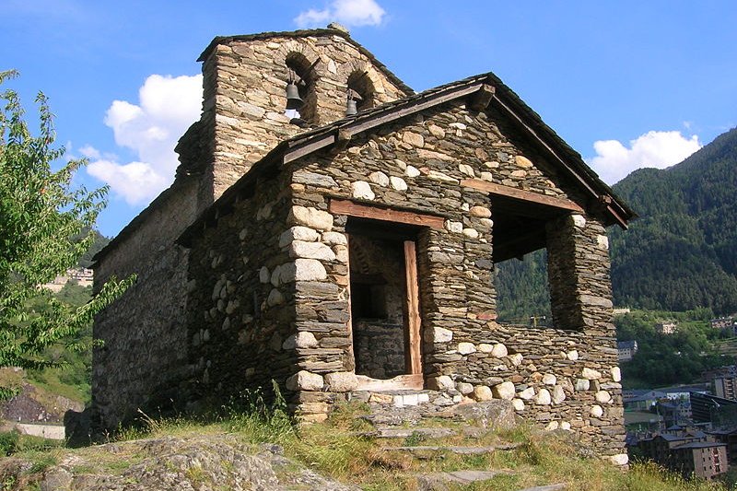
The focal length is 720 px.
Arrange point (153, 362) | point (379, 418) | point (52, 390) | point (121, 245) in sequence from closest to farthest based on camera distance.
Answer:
point (379, 418) → point (153, 362) → point (121, 245) → point (52, 390)

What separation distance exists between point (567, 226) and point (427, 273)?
313 centimetres

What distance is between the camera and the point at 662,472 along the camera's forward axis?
967cm

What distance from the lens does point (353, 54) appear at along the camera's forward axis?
14.5 m

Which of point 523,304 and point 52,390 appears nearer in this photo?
point 52,390

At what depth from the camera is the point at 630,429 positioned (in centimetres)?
4550

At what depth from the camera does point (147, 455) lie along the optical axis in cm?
659

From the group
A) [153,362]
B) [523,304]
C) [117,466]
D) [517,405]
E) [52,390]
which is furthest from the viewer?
[523,304]

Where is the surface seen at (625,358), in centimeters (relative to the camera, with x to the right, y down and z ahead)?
(2769, 1218, 7694)

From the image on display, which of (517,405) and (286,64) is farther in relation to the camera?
(286,64)

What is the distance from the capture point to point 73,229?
10.2 meters

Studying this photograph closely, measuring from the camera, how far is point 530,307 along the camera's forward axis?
75688mm

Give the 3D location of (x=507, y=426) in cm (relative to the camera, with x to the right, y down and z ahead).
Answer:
(176, 230, 907)

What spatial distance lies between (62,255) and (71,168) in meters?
1.48

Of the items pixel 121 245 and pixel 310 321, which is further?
pixel 121 245

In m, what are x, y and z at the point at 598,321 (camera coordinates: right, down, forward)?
(3.57, 1.17, 11.11)

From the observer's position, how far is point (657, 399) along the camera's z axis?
173ft

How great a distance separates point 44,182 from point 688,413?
4466 cm

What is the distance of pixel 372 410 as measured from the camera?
826cm

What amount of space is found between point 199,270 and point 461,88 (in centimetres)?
491

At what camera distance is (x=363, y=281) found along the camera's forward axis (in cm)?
1259

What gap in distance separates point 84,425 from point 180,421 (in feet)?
29.9

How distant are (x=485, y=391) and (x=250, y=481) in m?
4.10
